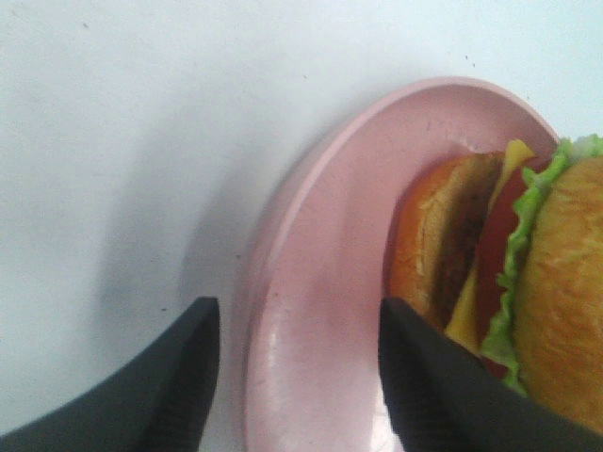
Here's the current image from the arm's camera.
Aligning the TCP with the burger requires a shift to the right.
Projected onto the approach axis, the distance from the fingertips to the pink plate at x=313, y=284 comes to 0.054 m.
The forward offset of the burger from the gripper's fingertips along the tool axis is 0.035 m.
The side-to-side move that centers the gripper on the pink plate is 0.005 m to the right.
